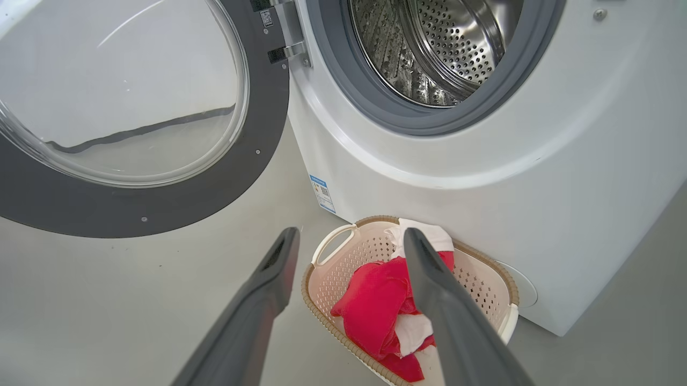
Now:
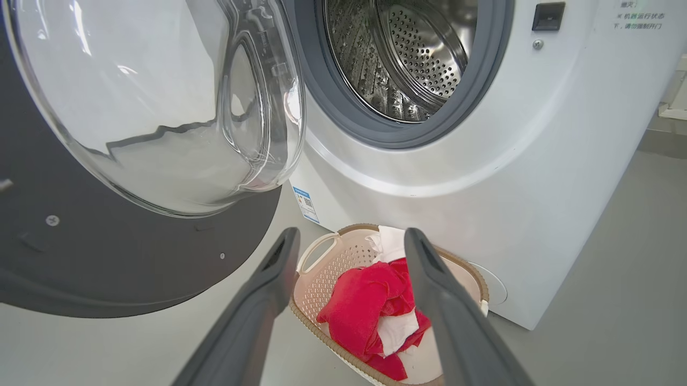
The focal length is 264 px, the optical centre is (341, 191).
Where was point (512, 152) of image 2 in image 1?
[559, 142]
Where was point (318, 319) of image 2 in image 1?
[332, 313]
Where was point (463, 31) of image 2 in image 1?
[499, 8]
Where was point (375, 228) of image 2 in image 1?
[396, 221]
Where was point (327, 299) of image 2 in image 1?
[342, 292]
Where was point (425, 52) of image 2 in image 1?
[455, 32]
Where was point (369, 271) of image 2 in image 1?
[387, 266]
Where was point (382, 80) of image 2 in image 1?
[407, 63]
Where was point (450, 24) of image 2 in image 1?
[485, 1]
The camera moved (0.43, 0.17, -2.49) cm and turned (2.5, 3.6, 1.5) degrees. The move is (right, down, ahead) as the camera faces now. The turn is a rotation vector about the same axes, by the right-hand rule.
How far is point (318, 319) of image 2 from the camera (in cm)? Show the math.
In image 1: (332, 313)
Lens distortion: small
Corrected for the turn = (332, 313) rotated by (-2.5, -3.6, -1.5) degrees = (318, 328)
Parallax in y = 328 − 319 = 9 px, too small to triangulate
Depth ≈ 48.2 cm
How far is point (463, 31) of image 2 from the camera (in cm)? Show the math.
In image 1: (499, 8)
Lens distortion: small
Corrected for the turn = (499, 8) rotated by (-2.5, -3.6, -1.5) degrees = (469, 27)
Parallax in x = 469 − 463 = 6 px, too small to triangulate
Depth ≈ 60.0 cm
